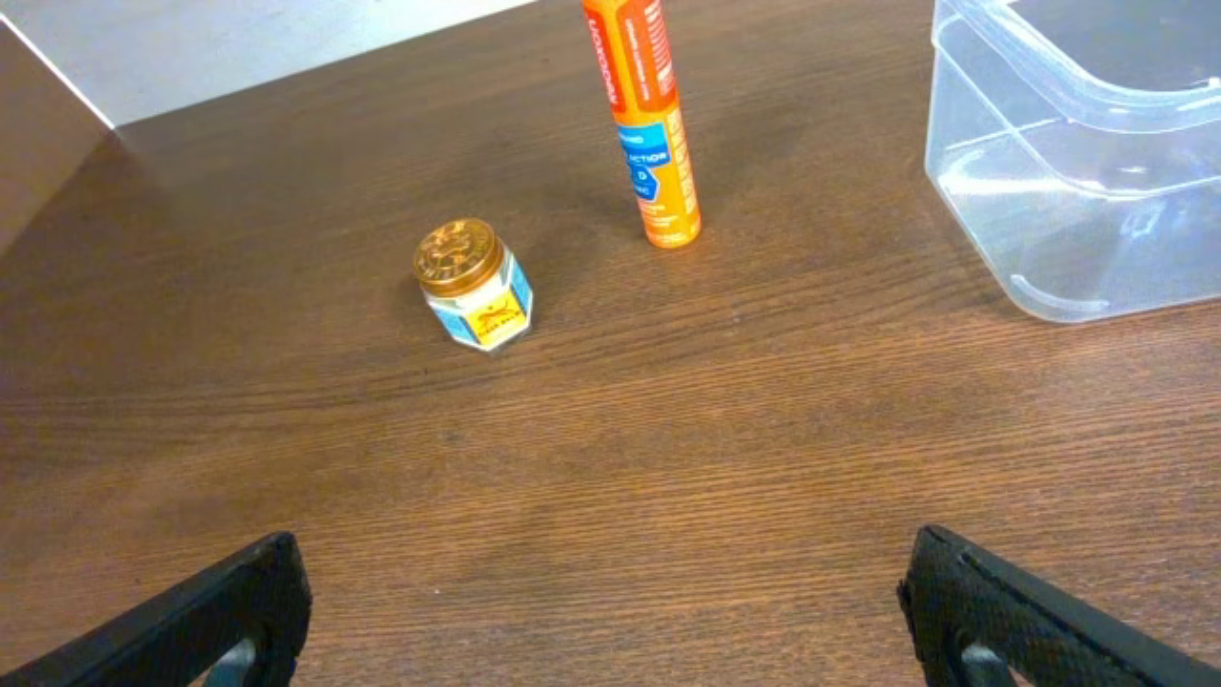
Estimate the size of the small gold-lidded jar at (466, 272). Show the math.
Real span ≈ 5.8 cm
Opposite edges: (439, 227), (507, 340)
Apparent span = √((507 - 439)² + (340 - 227)²) = 132 px
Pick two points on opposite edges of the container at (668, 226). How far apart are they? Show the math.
Real span ≈ 2.6 cm
Opposite edges: (618, 126), (680, 113)
Apparent span = √((680 - 618)² + (126 - 113)²) = 63 px
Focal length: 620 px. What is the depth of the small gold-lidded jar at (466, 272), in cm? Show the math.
Distance = focal length · real span / apparent span = 620 · 5.8 / 132 = 27.2 cm
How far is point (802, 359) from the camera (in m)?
0.248
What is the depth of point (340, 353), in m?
0.322
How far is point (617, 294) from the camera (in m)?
0.296
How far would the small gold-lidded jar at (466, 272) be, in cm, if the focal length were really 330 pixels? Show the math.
Distance = focal length · real span / apparent span = 330 · 5.8 / 132 = 14.5 cm
